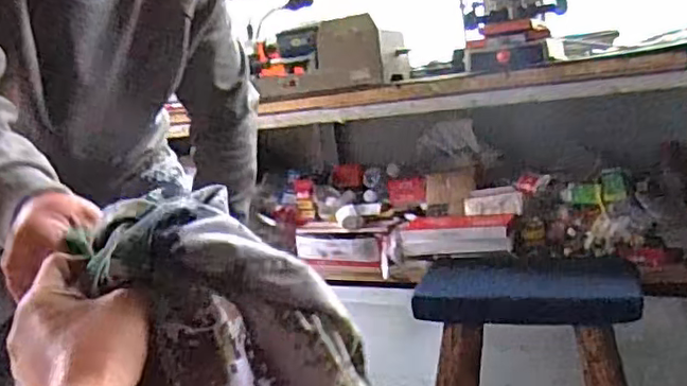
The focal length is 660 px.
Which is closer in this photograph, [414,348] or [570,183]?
[570,183]

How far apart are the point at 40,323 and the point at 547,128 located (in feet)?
3.599

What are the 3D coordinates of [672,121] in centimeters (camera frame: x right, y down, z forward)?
(56.5, -12.3, 112.5)

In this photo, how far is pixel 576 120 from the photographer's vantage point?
1.257 meters

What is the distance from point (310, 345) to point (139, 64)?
2.030 feet

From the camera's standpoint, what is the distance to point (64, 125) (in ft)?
2.846

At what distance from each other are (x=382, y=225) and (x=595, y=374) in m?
0.526

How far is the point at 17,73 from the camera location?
31.23 inches

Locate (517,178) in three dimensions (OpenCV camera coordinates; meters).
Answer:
(0.355, -0.029, 1.336)

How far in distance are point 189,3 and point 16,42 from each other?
0.735 feet

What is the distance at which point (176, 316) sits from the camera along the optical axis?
40.8 cm

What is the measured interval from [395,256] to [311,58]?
0.431 m

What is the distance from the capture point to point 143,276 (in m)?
0.408

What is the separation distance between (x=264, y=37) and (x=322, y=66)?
164 millimetres

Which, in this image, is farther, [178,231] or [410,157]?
[410,157]

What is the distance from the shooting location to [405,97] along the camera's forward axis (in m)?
1.209

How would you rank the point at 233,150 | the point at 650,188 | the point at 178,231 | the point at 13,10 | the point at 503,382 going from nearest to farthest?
the point at 178,231 < the point at 13,10 < the point at 233,150 < the point at 650,188 < the point at 503,382

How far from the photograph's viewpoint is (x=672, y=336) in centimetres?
111.4

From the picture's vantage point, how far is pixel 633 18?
48.77 inches

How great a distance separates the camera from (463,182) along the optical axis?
4.602 feet

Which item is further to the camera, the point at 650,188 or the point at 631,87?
the point at 650,188

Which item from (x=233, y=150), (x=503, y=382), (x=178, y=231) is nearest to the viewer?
(x=178, y=231)

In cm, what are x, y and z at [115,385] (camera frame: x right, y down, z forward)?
(-12.6, 10.6, 36.1)
